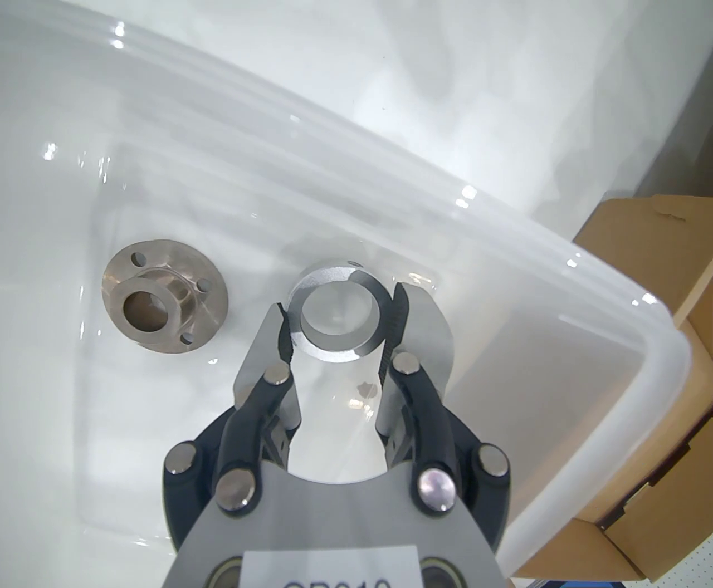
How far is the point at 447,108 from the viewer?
0.120m

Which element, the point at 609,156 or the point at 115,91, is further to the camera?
the point at 609,156

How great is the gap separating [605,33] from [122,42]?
0.752 ft

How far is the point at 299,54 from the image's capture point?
106 millimetres

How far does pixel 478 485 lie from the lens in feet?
0.197

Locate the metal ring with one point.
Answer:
[334, 352]

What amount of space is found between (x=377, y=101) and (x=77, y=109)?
0.131 metres

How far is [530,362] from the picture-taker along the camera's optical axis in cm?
13.5

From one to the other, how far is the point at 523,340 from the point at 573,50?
151mm

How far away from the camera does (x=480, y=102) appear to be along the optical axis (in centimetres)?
12.0

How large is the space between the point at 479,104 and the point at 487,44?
0.027 meters

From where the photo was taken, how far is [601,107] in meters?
0.127

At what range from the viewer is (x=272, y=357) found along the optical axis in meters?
0.093

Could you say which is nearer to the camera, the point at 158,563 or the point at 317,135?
the point at 317,135

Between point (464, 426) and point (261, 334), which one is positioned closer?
point (464, 426)

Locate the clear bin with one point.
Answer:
[557, 245]

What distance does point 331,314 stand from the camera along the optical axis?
0.487ft

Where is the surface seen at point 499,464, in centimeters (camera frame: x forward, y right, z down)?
(6.4, 3.6, 4.2)

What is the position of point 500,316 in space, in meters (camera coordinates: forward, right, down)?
(0.159, 0.090, 0.014)
